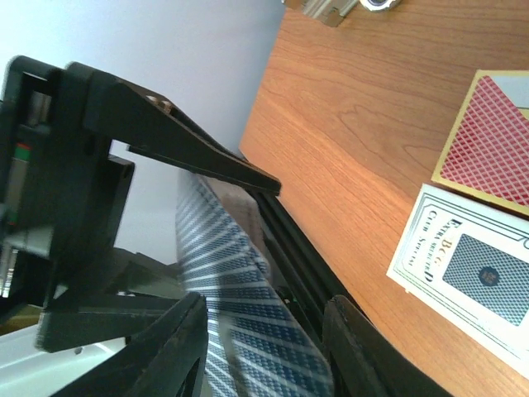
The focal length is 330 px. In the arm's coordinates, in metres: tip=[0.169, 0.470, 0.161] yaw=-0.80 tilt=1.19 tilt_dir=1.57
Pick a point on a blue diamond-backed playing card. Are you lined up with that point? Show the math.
Blue diamond-backed playing card: pixel (461, 256)
Going straight down, the gripper lands at: (501, 303)
Gap right in the image ~ -0.015 m
Gap up in the image ~ 0.023 m
Image right, in the arm's axes = (cos(yaw), sin(yaw)) = (cos(-0.80), sin(-0.80)) = (0.697, -0.717)
Image up, in the arm's axes = (-sin(yaw), cos(yaw)) = (0.717, 0.697)
Move = gap right * image right + gap up * image up = -0.015 * (0.697, -0.717) + 0.023 * (0.717, 0.697) = (0.006, 0.027) m
Target = tip + move = (0.169, 0.470) + (0.006, 0.027) = (0.175, 0.497) m
Distance to move = sqrt(0.006**2 + 0.027**2) = 0.028 m
Lined up (within 0.02 m)? 0.028 >= 0.02, so no
